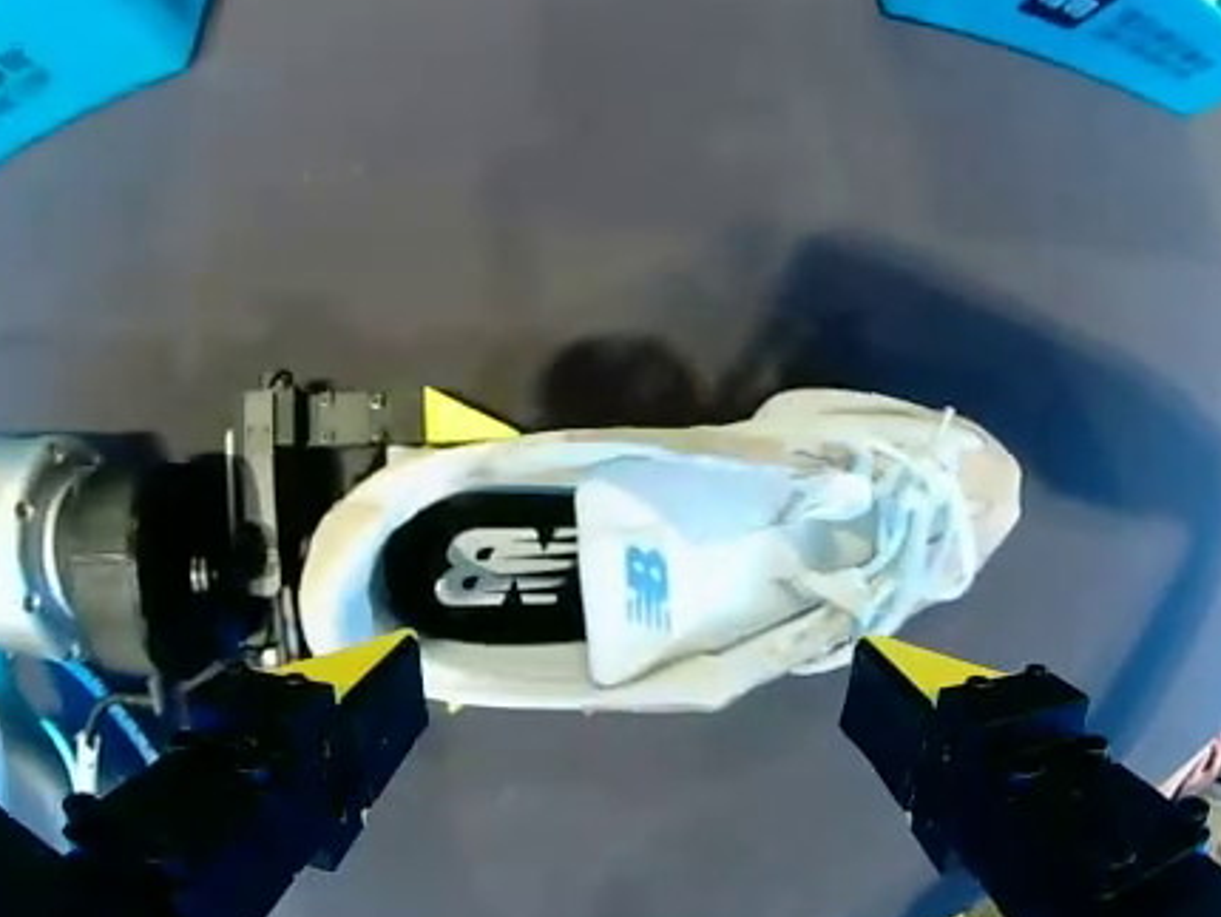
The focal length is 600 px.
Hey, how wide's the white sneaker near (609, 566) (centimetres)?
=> ~7.9 cm
